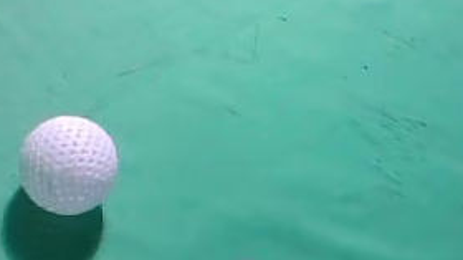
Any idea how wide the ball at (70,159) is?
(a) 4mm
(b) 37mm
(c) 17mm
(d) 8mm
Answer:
(b)
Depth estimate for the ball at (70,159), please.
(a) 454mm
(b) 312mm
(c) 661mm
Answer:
(b)
